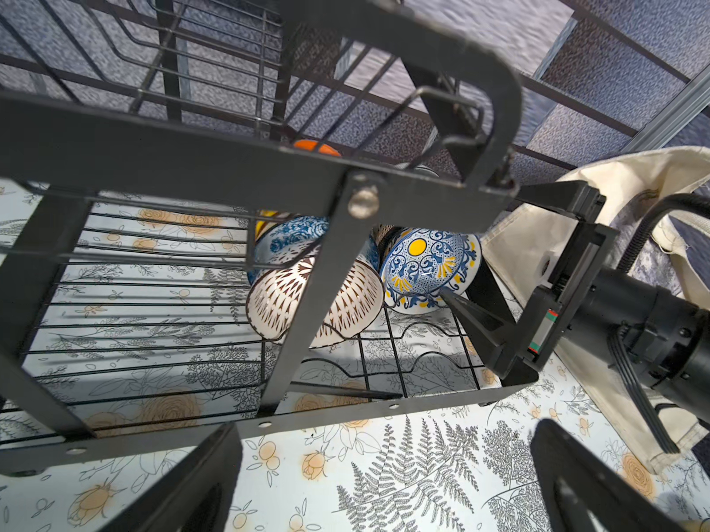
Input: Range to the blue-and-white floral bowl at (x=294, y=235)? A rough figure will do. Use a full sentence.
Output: The camera is separated from the blue-and-white floral bowl at (x=294, y=235) by 9 inches.
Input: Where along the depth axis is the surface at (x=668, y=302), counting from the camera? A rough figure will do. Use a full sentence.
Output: Measured from the camera, the surface at (x=668, y=302) is 6 inches away.
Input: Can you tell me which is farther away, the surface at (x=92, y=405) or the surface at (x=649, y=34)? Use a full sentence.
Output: Between the surface at (x=92, y=405) and the surface at (x=649, y=34), the one lying at greater depth is the surface at (x=649, y=34).
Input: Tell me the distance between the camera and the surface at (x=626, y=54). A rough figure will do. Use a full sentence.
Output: The surface at (x=626, y=54) has a depth from the camera of 16 inches.
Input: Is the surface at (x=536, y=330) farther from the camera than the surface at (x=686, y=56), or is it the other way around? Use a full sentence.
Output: Comparing the surface at (x=686, y=56) and the surface at (x=536, y=330), the more distant object is the surface at (x=686, y=56).
